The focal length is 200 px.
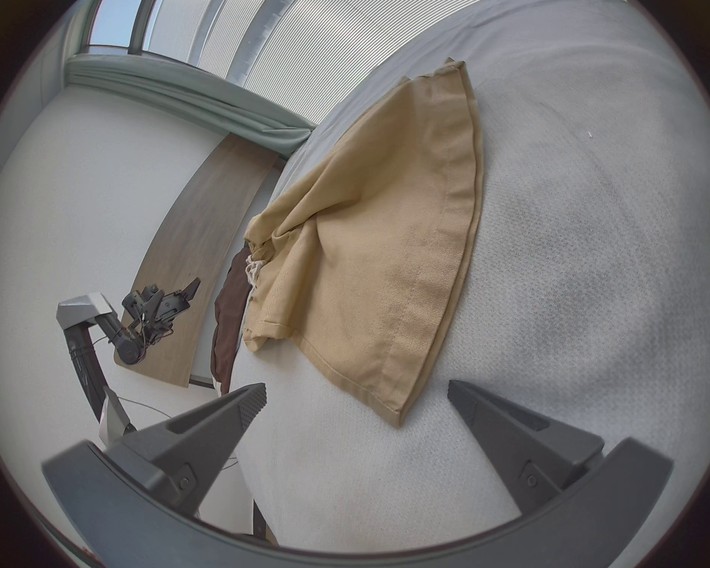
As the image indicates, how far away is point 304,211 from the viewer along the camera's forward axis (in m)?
0.21

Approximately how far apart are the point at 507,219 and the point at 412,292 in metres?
0.06

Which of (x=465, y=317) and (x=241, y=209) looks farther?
(x=241, y=209)

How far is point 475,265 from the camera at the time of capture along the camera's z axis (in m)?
0.08

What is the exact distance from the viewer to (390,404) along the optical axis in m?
0.09

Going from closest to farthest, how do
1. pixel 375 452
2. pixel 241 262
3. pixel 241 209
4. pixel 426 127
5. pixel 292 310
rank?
pixel 375 452, pixel 426 127, pixel 292 310, pixel 241 262, pixel 241 209

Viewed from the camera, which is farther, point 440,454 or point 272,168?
point 272,168

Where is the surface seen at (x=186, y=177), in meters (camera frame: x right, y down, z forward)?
(-0.960, -0.610, 0.822)

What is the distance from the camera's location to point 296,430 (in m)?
0.14

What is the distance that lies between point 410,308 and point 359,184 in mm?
128

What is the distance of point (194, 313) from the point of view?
0.75 m

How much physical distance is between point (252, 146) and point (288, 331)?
1456 mm

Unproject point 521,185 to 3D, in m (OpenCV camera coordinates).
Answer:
(0.078, -0.046, 0.069)

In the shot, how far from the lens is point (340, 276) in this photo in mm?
152

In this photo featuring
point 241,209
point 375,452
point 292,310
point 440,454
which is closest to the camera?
point 440,454

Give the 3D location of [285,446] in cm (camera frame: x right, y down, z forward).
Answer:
(-6.3, 14.7, 14.1)

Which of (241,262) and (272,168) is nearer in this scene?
(241,262)

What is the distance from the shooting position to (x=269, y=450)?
0.521ft

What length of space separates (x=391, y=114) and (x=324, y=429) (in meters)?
0.23

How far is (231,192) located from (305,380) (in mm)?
1219

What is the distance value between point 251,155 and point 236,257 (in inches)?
37.32

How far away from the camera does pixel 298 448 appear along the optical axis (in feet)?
0.41

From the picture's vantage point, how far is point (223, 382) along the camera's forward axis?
42.6 centimetres
